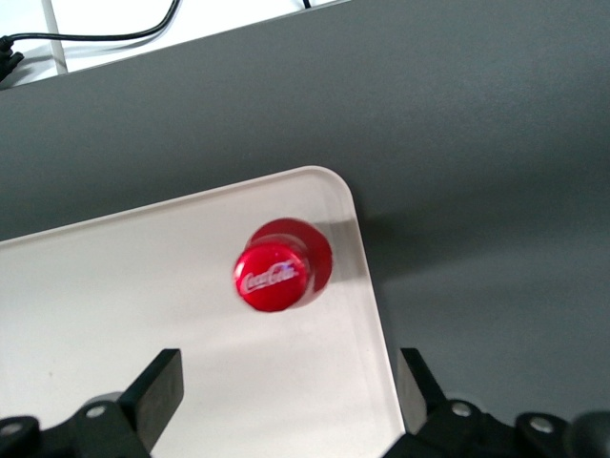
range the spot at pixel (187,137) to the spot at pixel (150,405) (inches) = 10.1
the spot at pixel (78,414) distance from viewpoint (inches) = 3.8
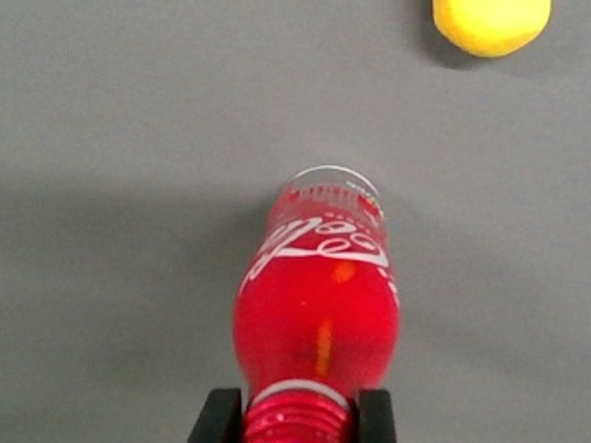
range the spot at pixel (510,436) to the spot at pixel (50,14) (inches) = 11.7
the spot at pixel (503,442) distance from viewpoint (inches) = 13.2
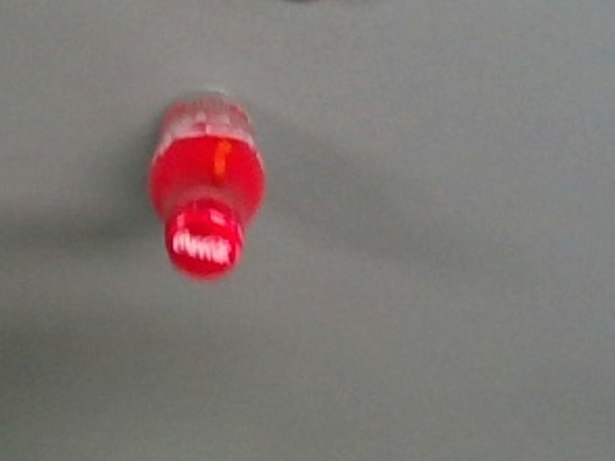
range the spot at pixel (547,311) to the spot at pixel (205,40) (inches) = 10.5
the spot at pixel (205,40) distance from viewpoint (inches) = 17.1
